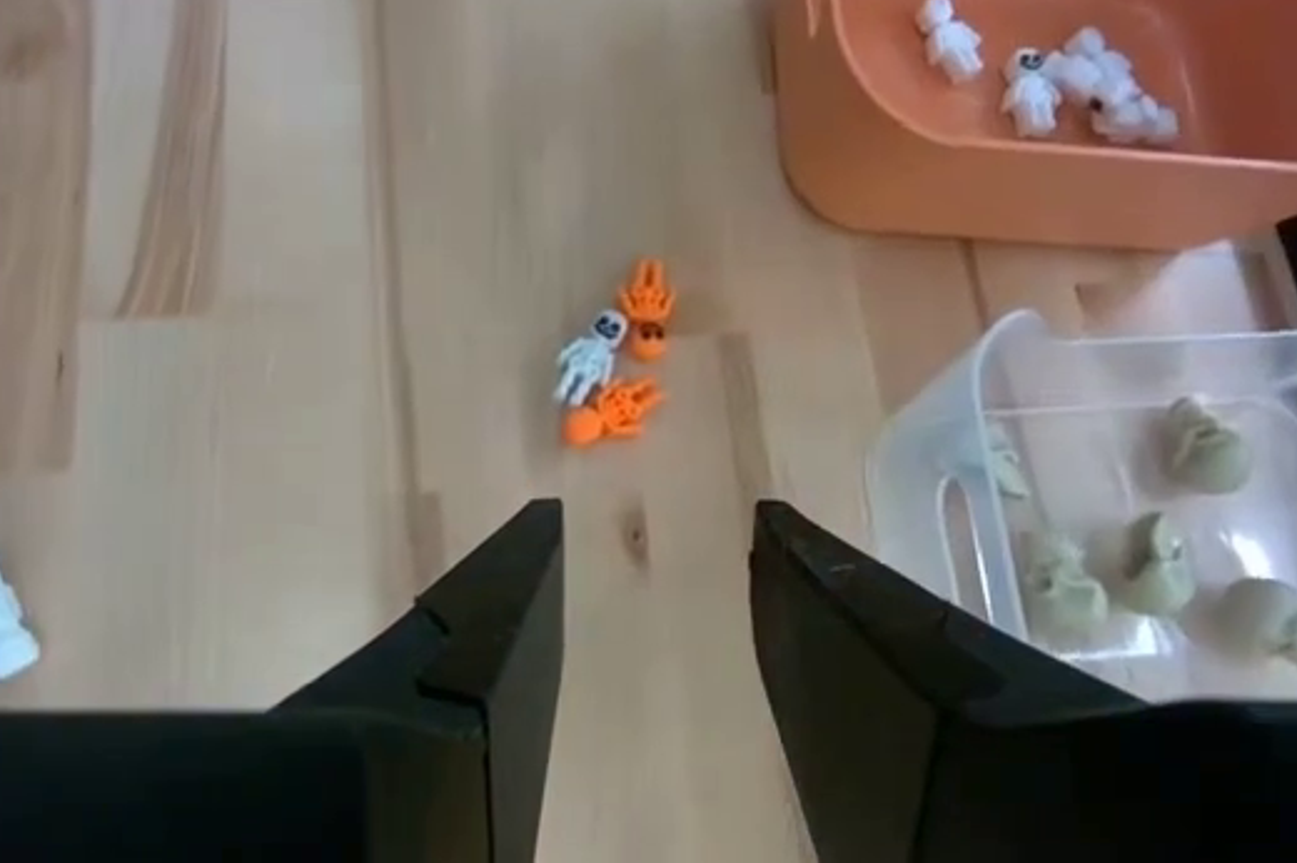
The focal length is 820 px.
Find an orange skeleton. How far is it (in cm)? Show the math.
Pixel: (627, 400)
Edges: (567, 418), (660, 402)
Size in pixels = sqrt((660 - 567)^2 + (418 - 402)^2) = 94 px
Actual size: about 3.1 cm
Distance = focal length * actual size / size in pixels = 820 * 3.1 / 94 = 27.0 cm
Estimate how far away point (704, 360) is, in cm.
28.0
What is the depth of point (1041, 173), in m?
0.238
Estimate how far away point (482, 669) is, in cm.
6.4
